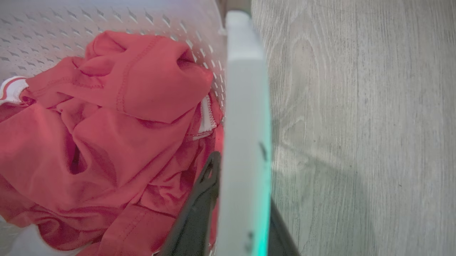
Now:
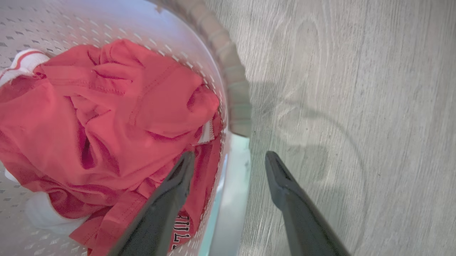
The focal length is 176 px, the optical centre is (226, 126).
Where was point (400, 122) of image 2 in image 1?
[412, 127]
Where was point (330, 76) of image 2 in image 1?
[330, 88]
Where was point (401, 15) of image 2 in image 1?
[390, 27]
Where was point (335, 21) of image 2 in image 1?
[327, 38]
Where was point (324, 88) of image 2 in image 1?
[326, 99]
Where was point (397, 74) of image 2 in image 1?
[398, 80]
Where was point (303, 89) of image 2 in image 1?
[306, 101]
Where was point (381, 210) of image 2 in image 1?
[410, 226]
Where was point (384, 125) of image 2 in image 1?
[395, 131]
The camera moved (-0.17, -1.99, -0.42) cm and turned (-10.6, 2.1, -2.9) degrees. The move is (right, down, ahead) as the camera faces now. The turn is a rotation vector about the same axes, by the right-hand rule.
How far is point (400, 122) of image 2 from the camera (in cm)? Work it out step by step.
In image 1: (412, 127)
Lens distortion: too large to triangulate
Depth ≈ 21.0 cm
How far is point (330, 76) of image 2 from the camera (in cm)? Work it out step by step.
In image 1: (330, 88)
Lens distortion: small
Without the rotation = (330, 88) rotated by (10.6, -2.1, 2.9) degrees = (330, 59)
Disparity in y = 59 − 76 = -17 px
Pixels from centre = 59 − 126 = -67 px
Depth = (focal length × move down − pixels from centre × move ahead) / disparity = (176 × (-1.99) − (-67) × (-0.42)) / (-17) = (-350.24 − 28.14) / (-17) = -378.38 / (-17) = 22.3 cm
